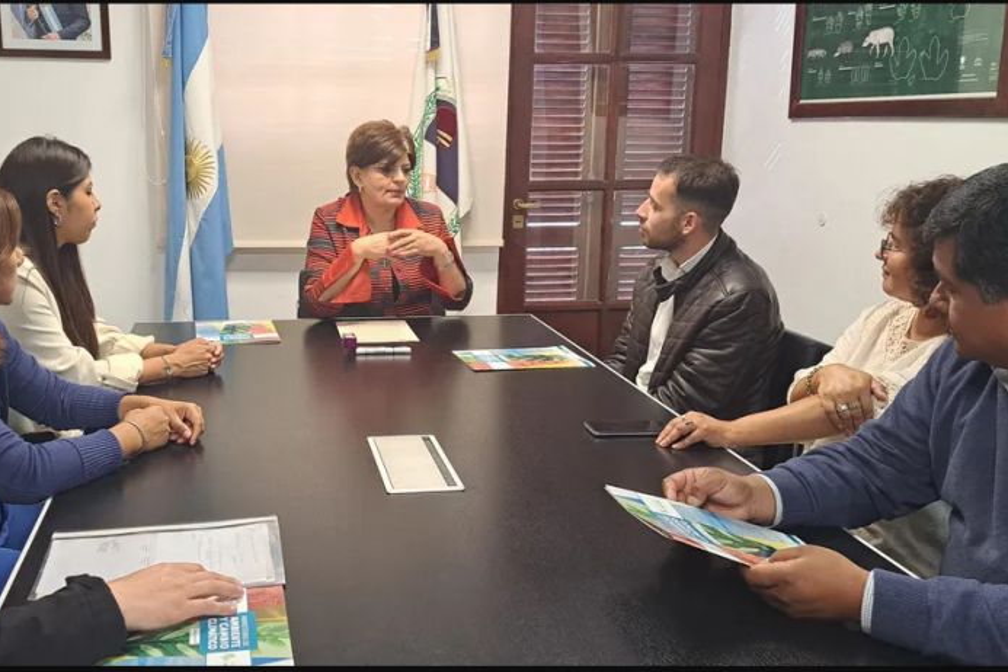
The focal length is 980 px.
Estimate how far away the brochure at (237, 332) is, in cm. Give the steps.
Edge pixels: (195, 332), (278, 332)
Physical size ≈ 23.6 cm
Apparent size = 278 - 195 = 83 px
Depth = focal length · physical size / apparent size = 980 · 23.6 / 83 = 278.7 cm
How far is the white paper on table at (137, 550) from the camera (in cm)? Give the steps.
Edge pixels: (40, 570), (283, 552)
Physical size ≈ 32.0 cm
Apparent size = √((283 - 40)² + (570 - 552)²) = 244 px
Depth = focal length · physical size / apparent size = 980 · 32.0 / 244 = 128.5 cm
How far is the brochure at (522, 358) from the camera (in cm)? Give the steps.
Edge pixels: (460, 360), (581, 356)
Physical size ≈ 30.1 cm
Apparent size = √((581 - 460)² + (360 - 356)²) = 121 px
Depth = focal length · physical size / apparent size = 980 · 30.1 / 121 = 243.8 cm
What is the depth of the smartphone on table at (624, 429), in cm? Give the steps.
Edge pixels: (584, 428), (663, 428)
Physical size ≈ 14.5 cm
Apparent size = 663 - 584 = 79 px
Depth = focal length · physical size / apparent size = 980 · 14.5 / 79 = 179.9 cm
